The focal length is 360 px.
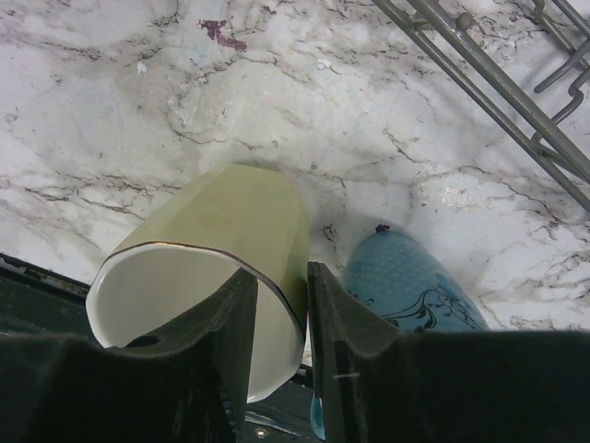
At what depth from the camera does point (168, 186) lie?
235mm

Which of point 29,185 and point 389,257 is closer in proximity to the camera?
point 389,257

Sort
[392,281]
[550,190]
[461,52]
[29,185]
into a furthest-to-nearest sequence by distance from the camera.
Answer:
[29,185] → [550,190] → [392,281] → [461,52]

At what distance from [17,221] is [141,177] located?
0.361 feet

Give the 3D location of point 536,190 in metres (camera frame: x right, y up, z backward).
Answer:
(0.142, 0.020, -0.213)

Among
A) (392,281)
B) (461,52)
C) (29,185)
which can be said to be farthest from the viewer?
(29,185)

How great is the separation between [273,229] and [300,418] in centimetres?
25.9

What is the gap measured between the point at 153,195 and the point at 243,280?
0.469 feet

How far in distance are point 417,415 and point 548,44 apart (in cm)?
21.4

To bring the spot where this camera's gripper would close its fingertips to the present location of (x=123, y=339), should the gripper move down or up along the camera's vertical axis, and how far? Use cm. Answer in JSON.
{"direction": "down", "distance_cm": 2.7}

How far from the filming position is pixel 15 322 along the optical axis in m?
0.311

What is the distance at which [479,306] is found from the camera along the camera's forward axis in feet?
0.845

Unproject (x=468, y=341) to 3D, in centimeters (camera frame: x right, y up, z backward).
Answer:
(1.6, -1.1, -3.3)

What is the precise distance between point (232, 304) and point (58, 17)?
0.196m

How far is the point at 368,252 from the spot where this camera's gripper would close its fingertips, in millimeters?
80

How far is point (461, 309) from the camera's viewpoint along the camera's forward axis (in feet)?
0.505

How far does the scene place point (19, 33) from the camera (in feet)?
0.649

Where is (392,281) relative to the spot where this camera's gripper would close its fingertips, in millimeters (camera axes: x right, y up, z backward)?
(51, -8, -22)

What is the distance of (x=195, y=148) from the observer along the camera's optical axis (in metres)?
0.220

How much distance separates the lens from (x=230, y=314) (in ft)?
0.309

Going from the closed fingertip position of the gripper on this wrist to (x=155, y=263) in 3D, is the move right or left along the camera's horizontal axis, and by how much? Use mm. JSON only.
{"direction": "left", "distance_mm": 55}

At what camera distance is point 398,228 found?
0.766 ft

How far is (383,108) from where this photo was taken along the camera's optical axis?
199 millimetres

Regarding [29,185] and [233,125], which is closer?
[233,125]

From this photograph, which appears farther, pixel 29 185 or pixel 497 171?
pixel 29 185

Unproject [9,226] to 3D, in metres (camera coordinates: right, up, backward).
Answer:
(-0.212, -0.002, -0.262)

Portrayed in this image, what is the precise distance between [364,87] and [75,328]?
303 mm
